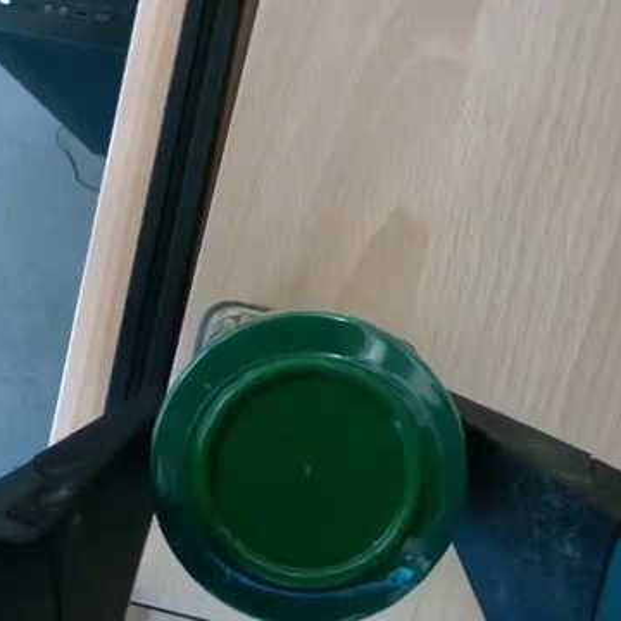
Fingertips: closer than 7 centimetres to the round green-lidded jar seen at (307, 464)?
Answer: yes
